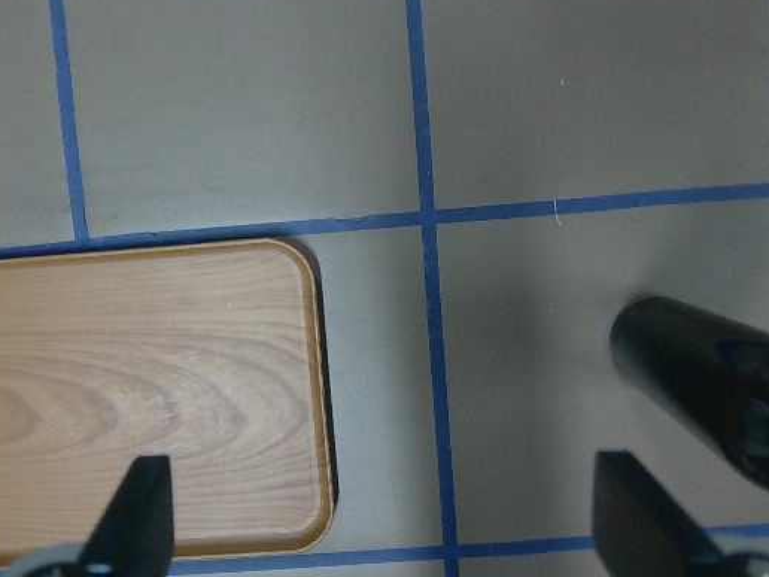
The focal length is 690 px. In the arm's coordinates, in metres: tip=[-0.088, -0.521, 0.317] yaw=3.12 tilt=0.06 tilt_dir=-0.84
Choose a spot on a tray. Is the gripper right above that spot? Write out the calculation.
Tray: at (43, 371)
Going straight down, the gripper lands at: (362, 275)
Gap right in the picture ≈ -0.228 m
Gap up in the picture ≈ -0.068 m
Picture right, in the arm's axes = (cos(yaw), sin(yaw)) = (cos(3.12), sin(3.12)) = (-1.000, 0.022)
Picture up, in the arm's axes = (-sin(yaw), cos(yaw)) = (-0.022, -1.000)
Move = gap right × picture right + gap up × picture up = -0.228 × (-1.000, 0.022) + (-0.068) × (-0.022, -1.000) = (0.229, 0.063) m
New position = tip + move = (-0.088, -0.521) + (0.229, 0.063) = (0.141, -0.458) m
Length of the move = √(0.229² + 0.063²) = 0.238 m
Lined up (within 0.02 m)? 0.238 ≥ 0.02, so no
